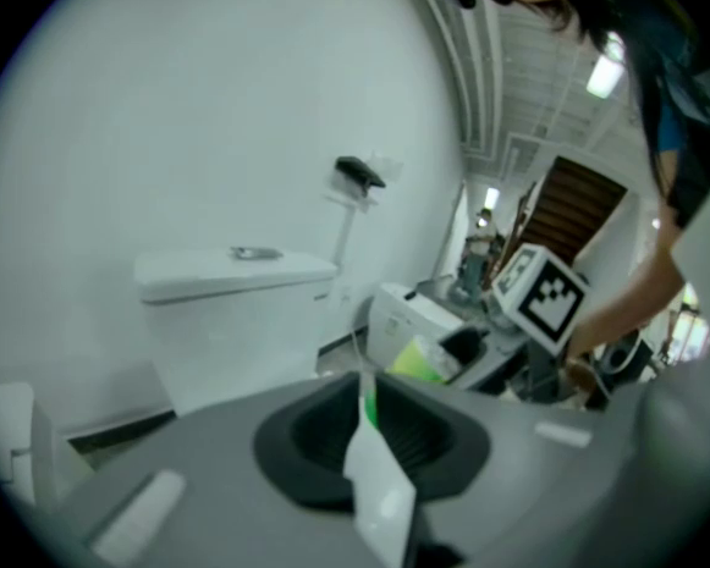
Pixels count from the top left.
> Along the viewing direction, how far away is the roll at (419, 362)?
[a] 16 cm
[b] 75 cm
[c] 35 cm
a
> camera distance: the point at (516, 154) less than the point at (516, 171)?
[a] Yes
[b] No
a
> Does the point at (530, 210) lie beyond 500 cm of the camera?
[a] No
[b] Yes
a
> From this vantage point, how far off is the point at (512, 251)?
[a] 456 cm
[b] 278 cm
b
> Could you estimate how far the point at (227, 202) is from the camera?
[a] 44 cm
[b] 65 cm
a
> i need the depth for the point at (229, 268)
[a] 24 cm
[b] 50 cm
a
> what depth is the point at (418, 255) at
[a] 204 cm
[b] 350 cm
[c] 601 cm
a
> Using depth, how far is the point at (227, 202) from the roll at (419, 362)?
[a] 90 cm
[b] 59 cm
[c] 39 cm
b
